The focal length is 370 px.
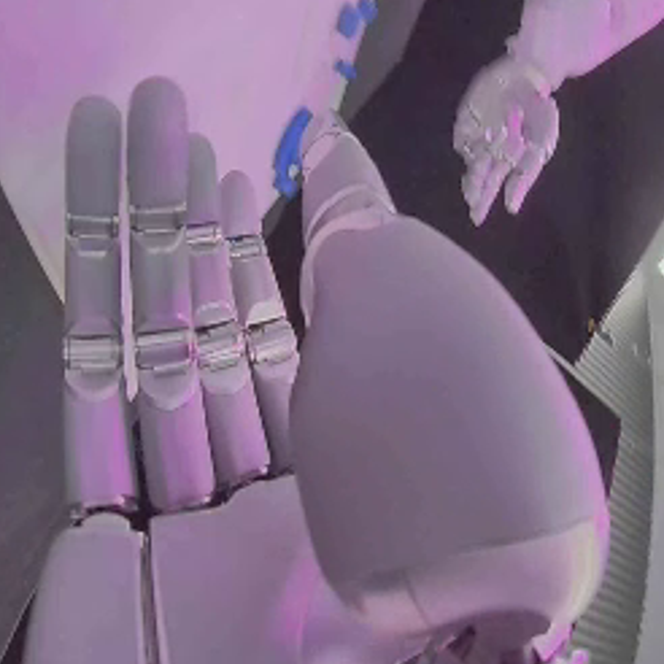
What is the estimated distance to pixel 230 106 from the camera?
0.659 feet

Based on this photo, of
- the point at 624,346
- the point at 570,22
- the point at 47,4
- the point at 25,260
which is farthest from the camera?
the point at 624,346

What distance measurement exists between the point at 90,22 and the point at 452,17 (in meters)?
0.83

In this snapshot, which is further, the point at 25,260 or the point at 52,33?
the point at 25,260

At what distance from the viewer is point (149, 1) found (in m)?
0.10

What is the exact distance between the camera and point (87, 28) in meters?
0.09

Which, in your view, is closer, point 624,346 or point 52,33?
point 52,33

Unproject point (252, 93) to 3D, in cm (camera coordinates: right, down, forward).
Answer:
(-5.5, -12.7, 21.7)

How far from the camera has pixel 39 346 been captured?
15.2 centimetres

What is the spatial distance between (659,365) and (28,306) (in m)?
2.11

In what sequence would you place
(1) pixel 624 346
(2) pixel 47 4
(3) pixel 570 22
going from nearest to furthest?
(2) pixel 47 4 < (3) pixel 570 22 < (1) pixel 624 346

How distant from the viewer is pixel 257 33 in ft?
0.59

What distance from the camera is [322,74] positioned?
0.33 metres

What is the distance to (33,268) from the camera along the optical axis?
0.409ft

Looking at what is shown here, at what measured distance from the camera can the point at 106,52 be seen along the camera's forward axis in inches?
3.89

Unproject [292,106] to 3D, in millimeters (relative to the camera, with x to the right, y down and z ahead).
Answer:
(-37, -165, 304)

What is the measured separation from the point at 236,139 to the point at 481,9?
0.71 m

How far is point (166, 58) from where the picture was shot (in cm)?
12.8

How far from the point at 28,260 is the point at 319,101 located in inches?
13.06

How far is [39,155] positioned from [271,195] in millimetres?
302

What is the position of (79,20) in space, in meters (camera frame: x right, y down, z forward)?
(-0.083, -0.076, 0.081)

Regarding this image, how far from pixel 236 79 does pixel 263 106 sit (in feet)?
0.19

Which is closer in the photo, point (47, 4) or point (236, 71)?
point (47, 4)
